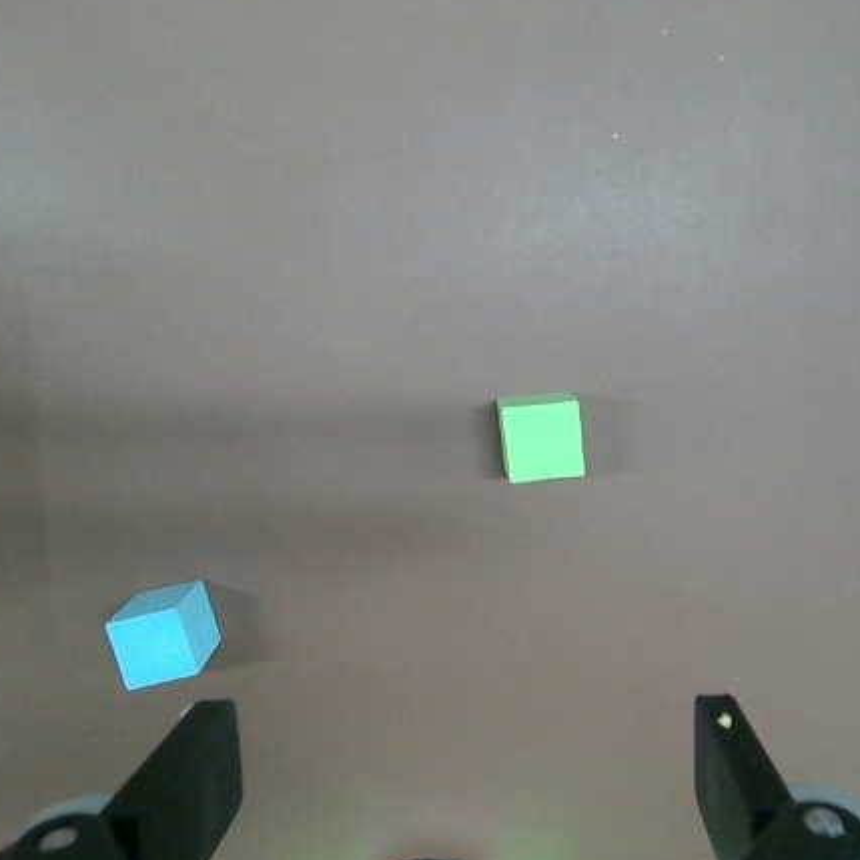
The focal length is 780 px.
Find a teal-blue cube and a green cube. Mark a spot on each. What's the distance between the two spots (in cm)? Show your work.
Teal-blue cube: pixel (165, 636), depth ≈ 60.3 cm
Green cube: pixel (540, 421), depth ≈ 59.1 cm
Offset across the image ≈ 33.7 cm
Depth offset = 60.3 - 59.1 = 1.2 cm
Total distance = sqrt(offset across the image^2 + depth offset^2) = sqrt(33.7^2 + 1.2^2) = 33.7 cm
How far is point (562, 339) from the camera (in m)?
0.638
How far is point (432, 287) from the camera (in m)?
0.627
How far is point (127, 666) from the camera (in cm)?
60.6
